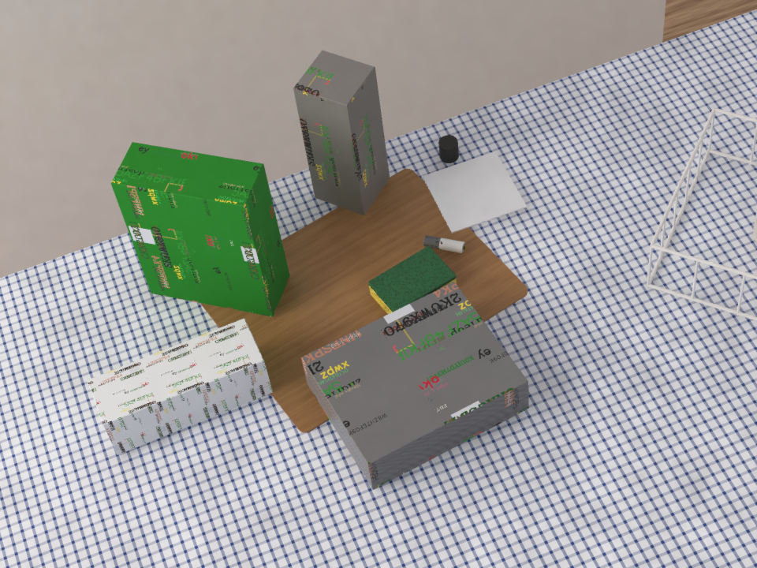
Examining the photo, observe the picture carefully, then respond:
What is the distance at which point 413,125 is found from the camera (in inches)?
96.52

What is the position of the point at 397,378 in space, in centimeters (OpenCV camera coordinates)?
(2.2, 10.5, 162.7)

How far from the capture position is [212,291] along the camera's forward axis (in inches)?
69.23

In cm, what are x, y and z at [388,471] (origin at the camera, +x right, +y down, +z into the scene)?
(1.1, 20.5, 159.7)

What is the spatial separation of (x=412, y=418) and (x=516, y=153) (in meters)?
0.457

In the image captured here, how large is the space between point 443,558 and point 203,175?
49.8 cm

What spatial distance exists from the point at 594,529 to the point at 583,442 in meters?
0.109

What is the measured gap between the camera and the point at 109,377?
5.420 feet

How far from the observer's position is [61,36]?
2.041 metres

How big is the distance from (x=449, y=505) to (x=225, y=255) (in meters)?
0.387

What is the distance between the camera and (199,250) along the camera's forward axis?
5.559ft

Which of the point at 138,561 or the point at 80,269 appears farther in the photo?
the point at 80,269

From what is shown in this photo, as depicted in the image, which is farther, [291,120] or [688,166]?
[291,120]

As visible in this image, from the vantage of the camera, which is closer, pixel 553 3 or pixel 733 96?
pixel 733 96

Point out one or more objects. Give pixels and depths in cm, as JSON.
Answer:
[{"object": "cylinder", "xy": [449, 149], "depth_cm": 186.9}, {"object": "box", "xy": [343, 131], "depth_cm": 173.0}]

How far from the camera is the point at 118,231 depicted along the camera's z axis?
2376 millimetres

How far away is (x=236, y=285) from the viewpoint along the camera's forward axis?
1733 millimetres

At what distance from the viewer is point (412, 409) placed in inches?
63.03
